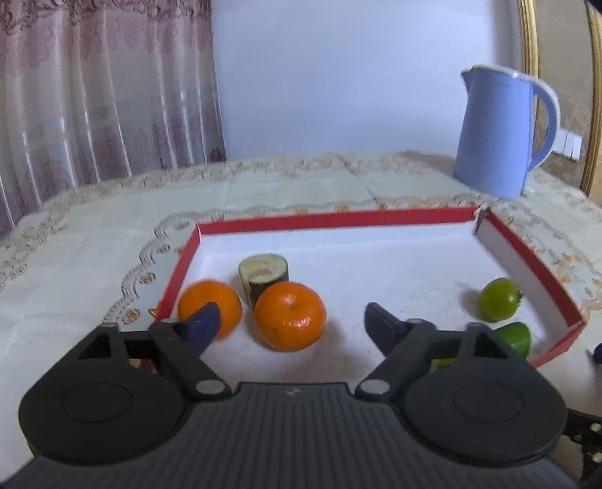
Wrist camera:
Is distance camera to the spot at pixel (x=196, y=94) smaller than 20 in? -> no
Is the spot at pixel (x=73, y=120) nearer than 38 in to the camera or not? -> yes
How far is the spot at pixel (x=129, y=39) from me, looking through this camera? -> 24.3 in
How far does the spot at pixel (x=240, y=252) lie from the point of view of this shot? -> 10.7 in
For the spot at pixel (x=136, y=124) and the spot at pixel (x=278, y=358), which is farther from the camera? -> the spot at pixel (x=136, y=124)
Distance of the spot at pixel (x=116, y=348) from the lens? -> 2.9 in
Tell me the distance between the spot at pixel (x=240, y=252) and the spot at pixel (x=116, y=348). -> 7.9 in
How far is the spot at pixel (x=196, y=94) away from the spot at pixel (x=73, y=120)? -> 23.4 in
